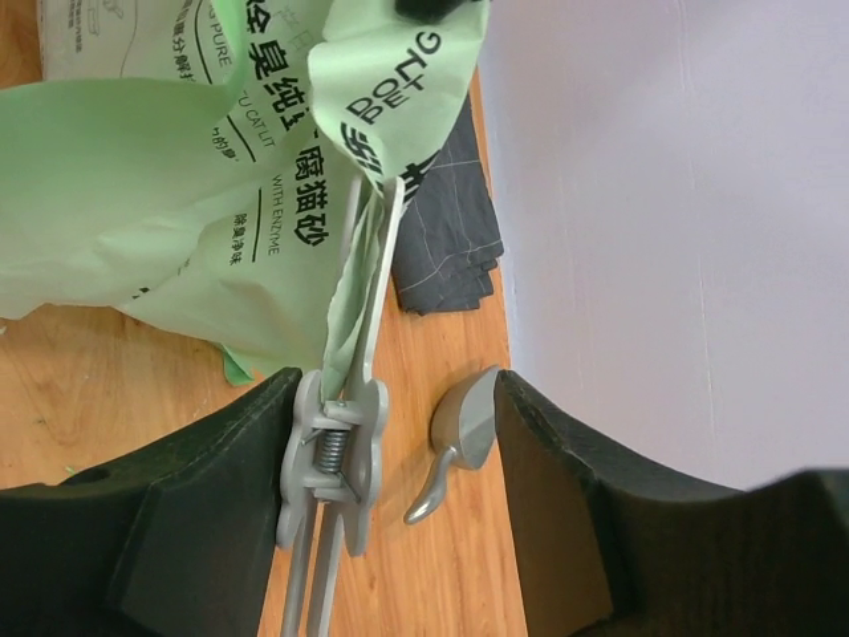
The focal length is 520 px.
What's the straight-line gap from fingertip to the green-and-white printed plastic bag at 169,224 (cm)? A rough figure will do. Use a full sentence.
The gap from the gripper tips to the green-and-white printed plastic bag at 169,224 is around 9 cm.

Looking at this frame, how far are the fingertips from the white clip at 332,461 (cm)? A rough figure will do. Use a full sentence.
The white clip at 332,461 sits 3 cm from the gripper's fingertips.

